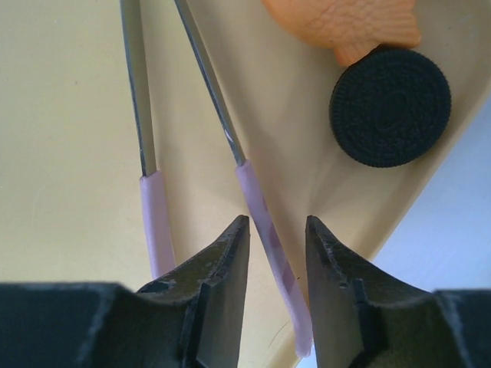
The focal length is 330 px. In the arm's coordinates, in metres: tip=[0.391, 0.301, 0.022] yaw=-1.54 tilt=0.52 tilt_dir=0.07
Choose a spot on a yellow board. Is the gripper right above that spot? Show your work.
Yellow board: pixel (49, 226)
Going straight down, the gripper lands at: (278, 213)
Offset right in the image: about -0.113 m
Offset up in the image: about -0.009 m
Image right, in the arm's axes = (cos(yaw), sin(yaw)) = (cos(-1.54), sin(-1.54)) = (0.031, -1.000)
Image up, in the arm's axes = (-sin(yaw), cos(yaw)) = (1.000, 0.031)
Move = offset right * image right + offset up * image up = -0.113 * (0.031, -1.000) + (-0.009) * (1.000, 0.031) = (-0.013, 0.113) m
Target = tip + move = (0.391, 0.301) + (-0.013, 0.113) = (0.378, 0.414) m
Distance to move = sqrt((-0.013)^2 + 0.113^2) = 0.114 m
Lined up (within 0.02 m)? 0.114 >= 0.02, so no
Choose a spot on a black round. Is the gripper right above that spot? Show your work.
Black round: pixel (390, 100)
Going straight down, the gripper lands at: (278, 213)
Offset right in the image: about 0.044 m
Offset up in the image: about 0.055 m
Image right, in the arm's axes = (cos(yaw), sin(yaw)) = (cos(-1.54), sin(-1.54)) = (0.031, -1.000)
Image up, in the arm's axes = (-sin(yaw), cos(yaw)) = (1.000, 0.031)
Move = offset right * image right + offset up * image up = 0.044 * (0.031, -1.000) + 0.055 * (1.000, 0.031) = (0.056, -0.042) m
Target = tip + move = (0.391, 0.301) + (0.056, -0.042) = (0.447, 0.259) m
Distance to move = sqrt(0.056^2 + (-0.042)^2) = 0.070 m
Lined up (within 0.02 m)? 0.070 >= 0.02, so no
